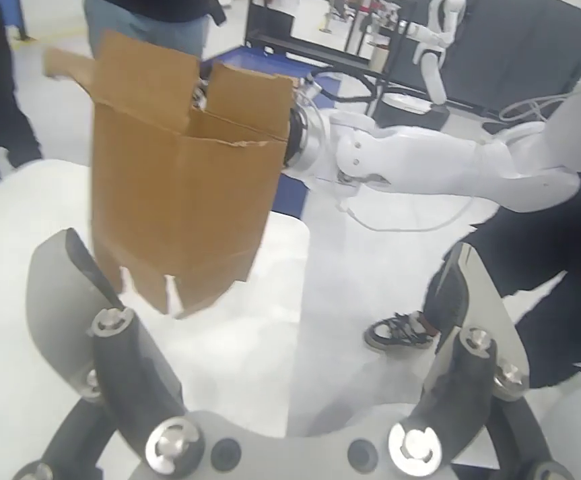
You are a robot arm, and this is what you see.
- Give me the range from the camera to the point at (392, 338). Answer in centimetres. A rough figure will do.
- about 127cm
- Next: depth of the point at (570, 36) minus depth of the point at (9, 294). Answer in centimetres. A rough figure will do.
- about 288cm
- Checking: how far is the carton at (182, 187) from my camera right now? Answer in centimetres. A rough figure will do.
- about 17cm
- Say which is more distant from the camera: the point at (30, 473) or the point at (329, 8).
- the point at (329, 8)
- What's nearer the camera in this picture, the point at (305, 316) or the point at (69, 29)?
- the point at (305, 316)
